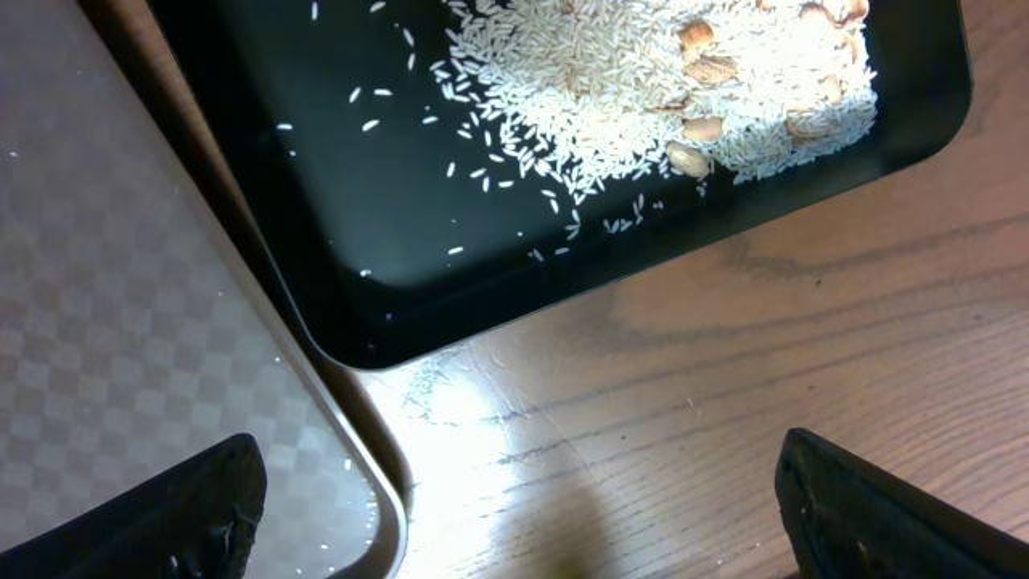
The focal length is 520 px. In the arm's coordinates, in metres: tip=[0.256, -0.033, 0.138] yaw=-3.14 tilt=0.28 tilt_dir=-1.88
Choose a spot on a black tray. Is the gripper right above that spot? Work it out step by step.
Black tray: pixel (359, 206)
Going straight down, the gripper lands at: (485, 328)
Offset right in the image ≈ -0.053 m
Offset up in the image ≈ 0.048 m
Image right, in the arm's axes = (cos(yaw), sin(yaw)) = (cos(-3.14), sin(-3.14)) = (-1.000, -0.002)
Image up, in the arm's axes = (-sin(yaw), cos(yaw)) = (0.002, -1.000)
Move = offset right * image right + offset up * image up = -0.053 * (-1.000, -0.002) + 0.048 * (0.002, -1.000) = (0.053, -0.048) m
Goal = tip + move = (0.256, -0.033) + (0.053, -0.048) = (0.309, -0.081) m
Distance to move = sqrt(0.053^2 + (-0.048)^2) = 0.072 m
Lined up (within 0.02 m)? 0.072 >= 0.02, so no
